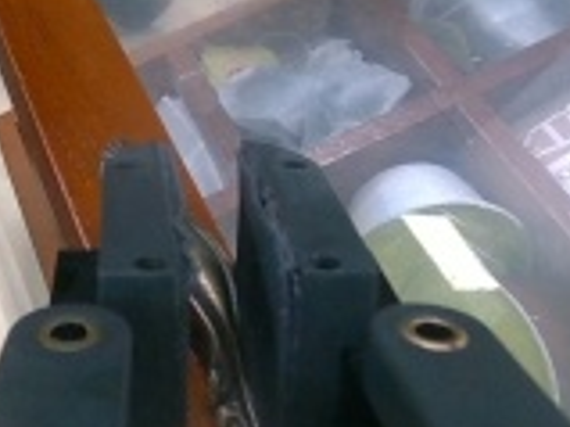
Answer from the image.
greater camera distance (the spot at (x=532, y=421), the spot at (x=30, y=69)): the spot at (x=30, y=69)
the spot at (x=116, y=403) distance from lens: 6.3 centimeters
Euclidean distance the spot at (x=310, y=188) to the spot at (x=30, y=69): 10.1 centimeters
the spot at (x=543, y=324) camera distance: 19.3 centimeters
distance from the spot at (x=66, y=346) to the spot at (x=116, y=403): 0.9 centimeters
